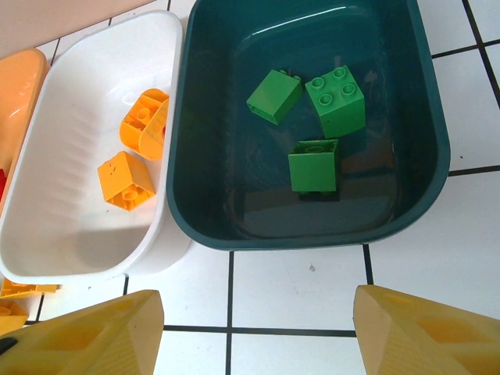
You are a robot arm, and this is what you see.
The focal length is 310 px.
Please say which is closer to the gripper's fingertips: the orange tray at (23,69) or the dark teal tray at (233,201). dark teal tray
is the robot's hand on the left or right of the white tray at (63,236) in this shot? right
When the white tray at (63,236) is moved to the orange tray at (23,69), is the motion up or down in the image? up
